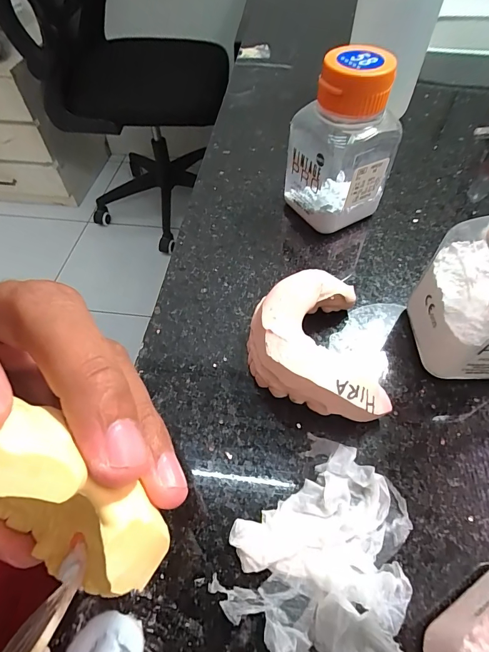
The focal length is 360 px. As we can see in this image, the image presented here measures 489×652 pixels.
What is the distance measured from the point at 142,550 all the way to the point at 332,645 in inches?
2.42

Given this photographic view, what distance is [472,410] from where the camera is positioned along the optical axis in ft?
0.45

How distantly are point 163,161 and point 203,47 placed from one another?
395mm

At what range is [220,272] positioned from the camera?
179 millimetres

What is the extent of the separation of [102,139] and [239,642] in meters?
1.92

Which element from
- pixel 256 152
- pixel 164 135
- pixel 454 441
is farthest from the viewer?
pixel 164 135

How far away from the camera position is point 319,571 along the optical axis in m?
0.11

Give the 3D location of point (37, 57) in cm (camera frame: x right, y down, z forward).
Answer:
(-49.1, -63.7, 85.5)

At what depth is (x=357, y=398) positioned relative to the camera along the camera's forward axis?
0.390 feet

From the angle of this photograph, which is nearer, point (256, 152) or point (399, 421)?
point (399, 421)

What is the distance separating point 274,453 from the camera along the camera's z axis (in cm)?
13.0

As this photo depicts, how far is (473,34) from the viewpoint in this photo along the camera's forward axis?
31.3 centimetres

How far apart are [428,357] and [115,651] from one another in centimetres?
13.8

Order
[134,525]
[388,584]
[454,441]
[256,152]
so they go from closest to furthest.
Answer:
[134,525] → [388,584] → [454,441] → [256,152]

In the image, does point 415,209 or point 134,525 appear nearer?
point 134,525

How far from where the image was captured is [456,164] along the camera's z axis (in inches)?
8.79

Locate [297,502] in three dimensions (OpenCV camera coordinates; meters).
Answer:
(0.017, 0.058, 0.119)

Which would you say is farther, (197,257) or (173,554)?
(197,257)

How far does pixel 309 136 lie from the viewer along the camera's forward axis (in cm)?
16.4

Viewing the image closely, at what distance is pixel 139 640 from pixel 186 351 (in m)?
0.09

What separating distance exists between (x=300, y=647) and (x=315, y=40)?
13.70 inches

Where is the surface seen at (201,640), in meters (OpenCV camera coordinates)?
(-0.012, 0.089, 0.102)

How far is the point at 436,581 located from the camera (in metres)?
0.11
